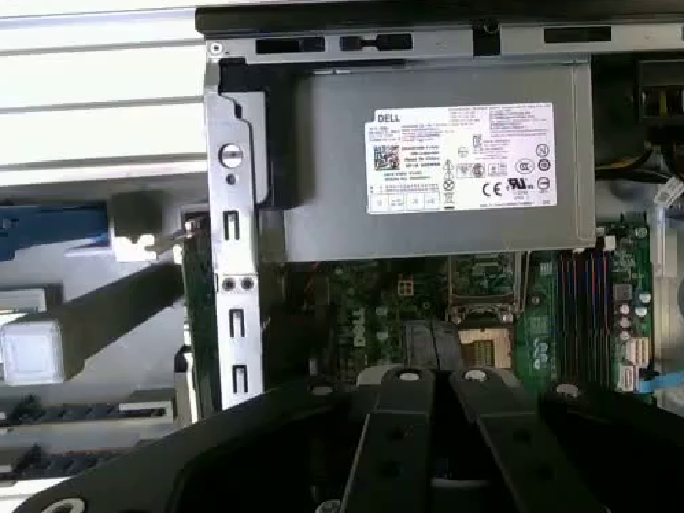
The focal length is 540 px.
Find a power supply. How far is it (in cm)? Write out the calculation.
Position in the image: (433, 163)
Edge pixels: (296, 165), (591, 152)
Apparent size = sqrt((591 - 296)^2 + (165 - 152)^2) = 295 px
Real size ≈ 12.2 cm
Distance = focal length * real size / apparent size = 540 * 12.2 / 295 = 22.3 cm
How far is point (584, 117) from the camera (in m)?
0.22
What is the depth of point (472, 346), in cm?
37.2
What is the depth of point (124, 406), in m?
0.36
